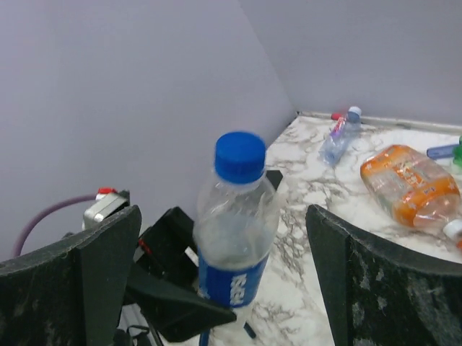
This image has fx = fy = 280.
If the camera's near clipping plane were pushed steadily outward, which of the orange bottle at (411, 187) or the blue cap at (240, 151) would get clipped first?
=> the blue cap
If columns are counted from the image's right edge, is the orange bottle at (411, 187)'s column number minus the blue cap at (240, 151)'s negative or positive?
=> negative
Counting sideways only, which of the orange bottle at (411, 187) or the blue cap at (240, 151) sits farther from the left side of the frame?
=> the orange bottle
